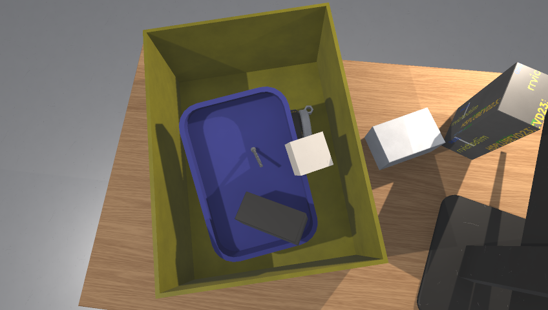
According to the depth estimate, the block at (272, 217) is 459 mm from the camera.
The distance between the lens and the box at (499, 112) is 464 mm.
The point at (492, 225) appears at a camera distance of 579 mm.
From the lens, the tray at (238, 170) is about 519 mm away.
